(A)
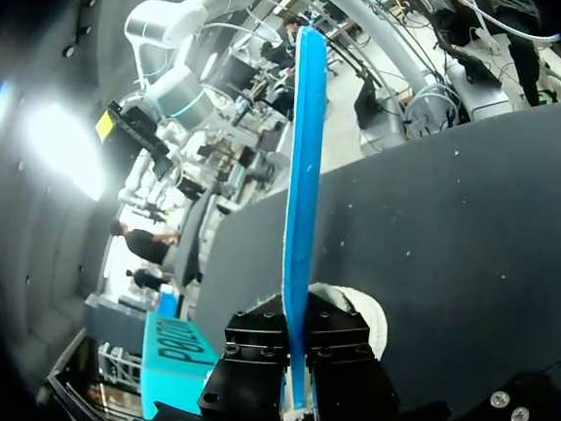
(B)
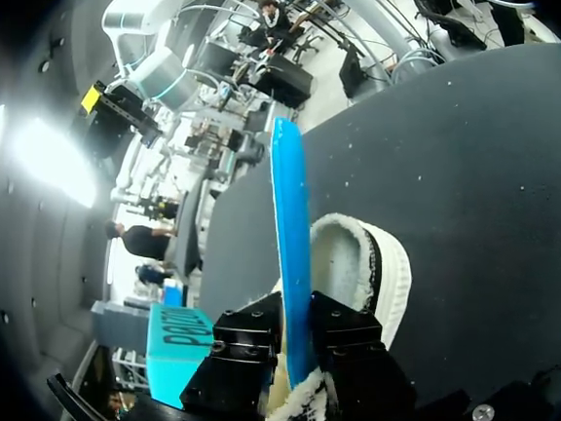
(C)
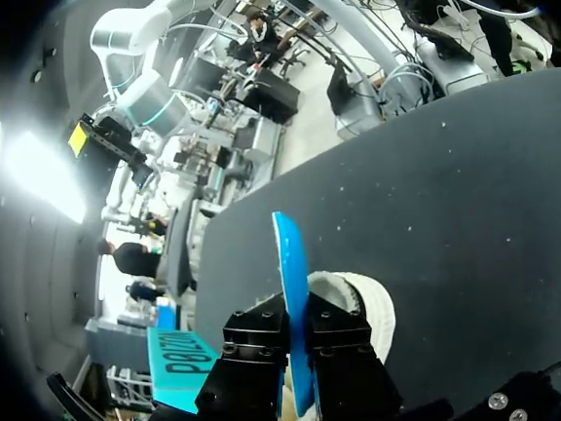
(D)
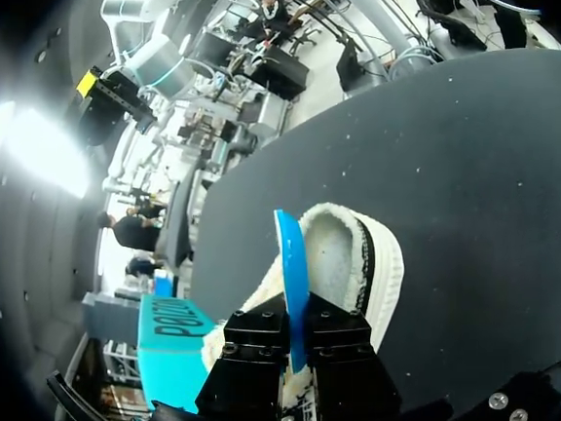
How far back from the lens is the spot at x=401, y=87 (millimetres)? 155 mm
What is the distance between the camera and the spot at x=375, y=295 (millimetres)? 99 mm
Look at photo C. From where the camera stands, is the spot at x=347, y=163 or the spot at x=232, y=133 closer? the spot at x=347, y=163
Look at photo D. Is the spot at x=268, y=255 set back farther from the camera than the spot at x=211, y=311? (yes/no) no
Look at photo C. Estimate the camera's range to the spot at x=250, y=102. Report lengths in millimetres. 1905 mm
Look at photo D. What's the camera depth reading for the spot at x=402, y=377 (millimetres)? 89 mm
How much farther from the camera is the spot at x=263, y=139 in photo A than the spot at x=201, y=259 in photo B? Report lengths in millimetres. 761 mm
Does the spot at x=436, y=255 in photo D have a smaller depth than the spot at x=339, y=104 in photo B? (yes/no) yes
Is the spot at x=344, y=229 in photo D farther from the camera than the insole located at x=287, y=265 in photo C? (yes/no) yes
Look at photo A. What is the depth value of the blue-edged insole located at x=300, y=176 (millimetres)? 69 mm
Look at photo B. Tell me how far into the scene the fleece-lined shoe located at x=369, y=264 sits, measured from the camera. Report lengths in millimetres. 97 mm
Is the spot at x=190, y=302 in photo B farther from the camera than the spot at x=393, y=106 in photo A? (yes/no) yes
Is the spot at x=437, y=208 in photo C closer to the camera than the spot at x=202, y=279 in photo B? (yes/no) yes
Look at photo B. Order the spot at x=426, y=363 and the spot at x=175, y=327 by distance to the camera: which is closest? the spot at x=426, y=363
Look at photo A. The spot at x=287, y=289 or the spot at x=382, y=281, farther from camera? the spot at x=382, y=281
